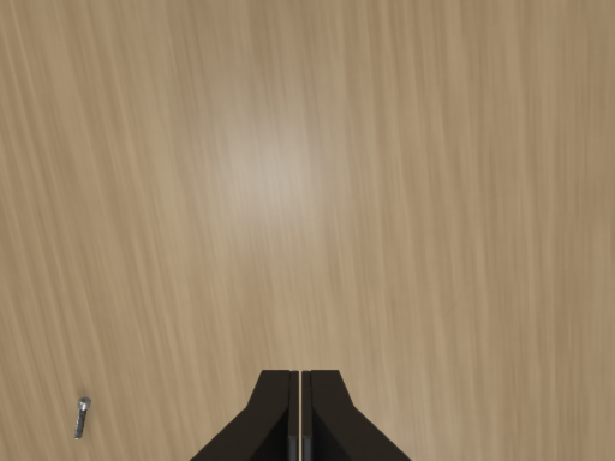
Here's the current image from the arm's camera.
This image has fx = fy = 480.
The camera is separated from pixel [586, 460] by 195 millimeters.
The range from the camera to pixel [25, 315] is 185 millimeters.
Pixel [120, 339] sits 186 millimeters from the camera.
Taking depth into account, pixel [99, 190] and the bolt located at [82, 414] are 90 millimeters apart.
